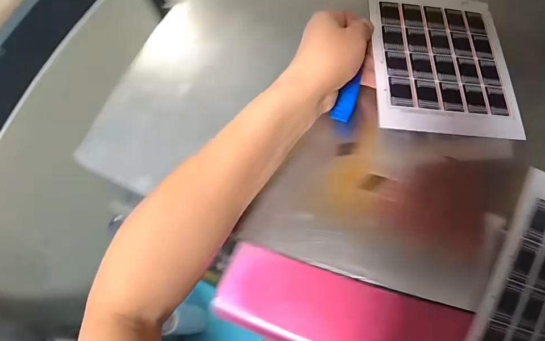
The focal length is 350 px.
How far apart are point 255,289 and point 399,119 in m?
0.190

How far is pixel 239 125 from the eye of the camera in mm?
260

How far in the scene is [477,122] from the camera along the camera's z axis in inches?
10.96

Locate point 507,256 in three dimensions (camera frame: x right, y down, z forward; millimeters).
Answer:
(182, 70, 221)

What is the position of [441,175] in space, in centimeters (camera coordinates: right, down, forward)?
(15.3, 0.6, 29.2)

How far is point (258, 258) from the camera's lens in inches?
11.57

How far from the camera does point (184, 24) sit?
0.488 metres

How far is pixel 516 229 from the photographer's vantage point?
0.723ft

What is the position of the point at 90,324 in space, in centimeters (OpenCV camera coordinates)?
(-13.9, 12.0, 22.2)

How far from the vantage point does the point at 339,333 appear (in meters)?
0.262

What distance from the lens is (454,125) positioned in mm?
280

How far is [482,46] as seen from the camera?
311 millimetres

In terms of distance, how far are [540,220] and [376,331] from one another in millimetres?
161

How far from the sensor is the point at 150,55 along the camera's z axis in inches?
17.40
